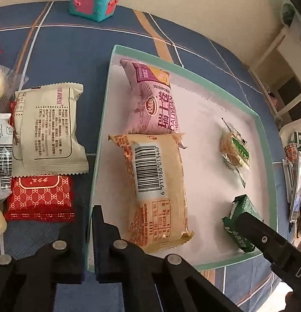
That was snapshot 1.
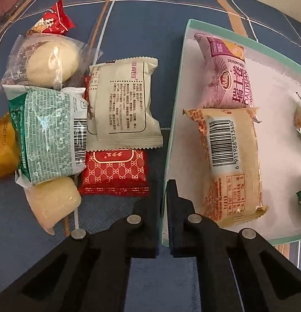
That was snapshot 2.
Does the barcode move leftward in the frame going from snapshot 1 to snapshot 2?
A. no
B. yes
A

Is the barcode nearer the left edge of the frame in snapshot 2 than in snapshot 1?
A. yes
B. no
B

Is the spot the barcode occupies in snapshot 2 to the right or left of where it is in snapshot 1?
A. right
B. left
A

